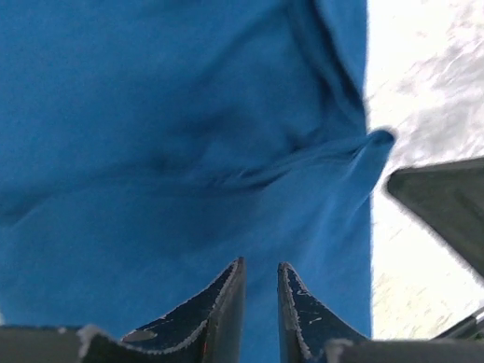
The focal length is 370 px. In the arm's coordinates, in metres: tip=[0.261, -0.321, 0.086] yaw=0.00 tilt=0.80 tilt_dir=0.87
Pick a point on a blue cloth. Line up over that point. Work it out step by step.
Blue cloth: pixel (163, 139)
Where the gripper would land: (201, 229)
Gap right in the image: about -0.017 m
Gap up in the image: about 0.049 m
Image right, in the arm's axes = (cos(yaw), sin(yaw)) = (cos(0.00), sin(0.00)) = (1.000, 0.000)
Image up, in the arm's axes = (-sin(yaw), cos(yaw)) = (0.000, 1.000)
Move = gap right * image right + gap up * image up = -0.017 * (1.000, 0.000) + 0.049 * (0.000, 1.000) = (-0.017, 0.049) m
Goal = tip + move = (0.261, -0.321) + (-0.017, 0.049) = (0.244, -0.272) m
Length of the move = sqrt((-0.017)^2 + 0.049^2) = 0.052 m
Lined up already (within 0.02 m)? 0.052 >= 0.02, so no
